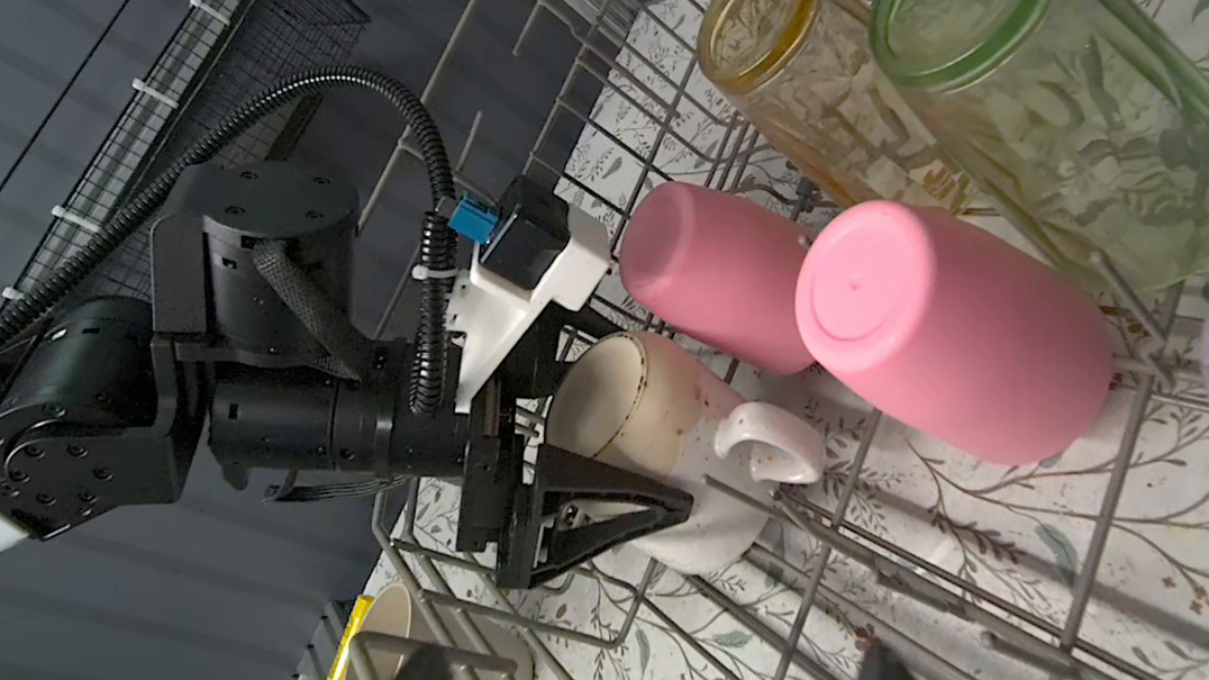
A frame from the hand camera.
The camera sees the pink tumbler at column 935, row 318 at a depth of 239 mm.
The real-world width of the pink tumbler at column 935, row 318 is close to 67 mm.
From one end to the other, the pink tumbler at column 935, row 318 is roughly 120 mm.
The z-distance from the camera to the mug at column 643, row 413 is 332 mm.
